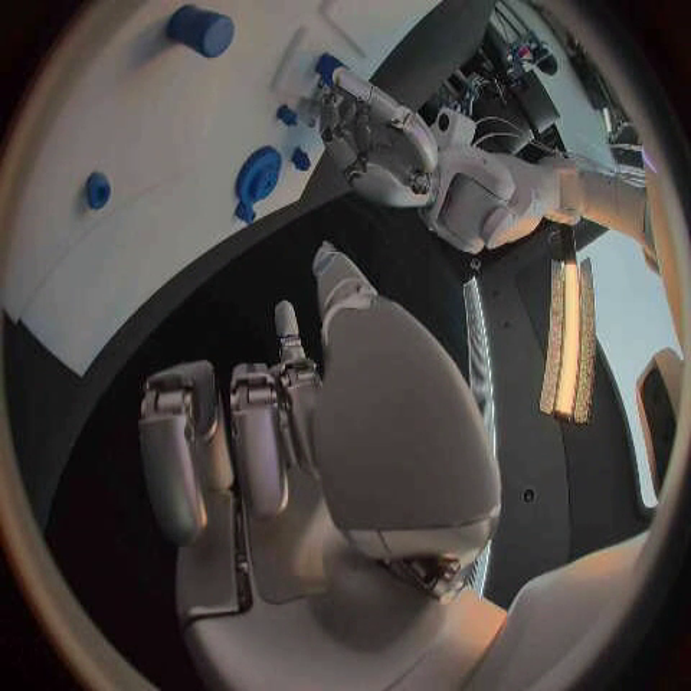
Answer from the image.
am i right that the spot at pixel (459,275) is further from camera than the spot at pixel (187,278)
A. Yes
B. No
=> A
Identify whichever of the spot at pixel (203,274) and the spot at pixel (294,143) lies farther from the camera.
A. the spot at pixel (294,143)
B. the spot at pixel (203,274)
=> B
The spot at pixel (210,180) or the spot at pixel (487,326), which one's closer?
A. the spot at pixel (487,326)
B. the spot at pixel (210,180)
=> B
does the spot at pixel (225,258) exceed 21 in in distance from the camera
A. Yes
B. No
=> B
